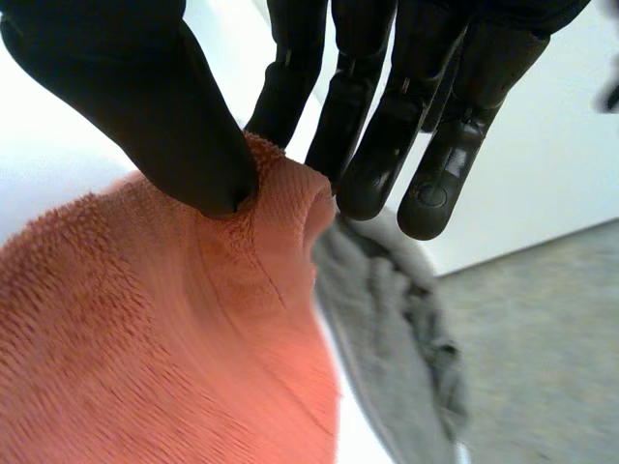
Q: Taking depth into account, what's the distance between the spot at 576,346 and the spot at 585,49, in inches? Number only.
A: 17.2
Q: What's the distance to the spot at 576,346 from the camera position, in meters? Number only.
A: 0.590
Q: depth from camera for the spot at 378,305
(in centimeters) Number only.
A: 39.9
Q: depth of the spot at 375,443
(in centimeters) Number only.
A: 32.5
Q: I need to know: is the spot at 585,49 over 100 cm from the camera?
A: no
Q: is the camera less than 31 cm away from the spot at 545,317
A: no
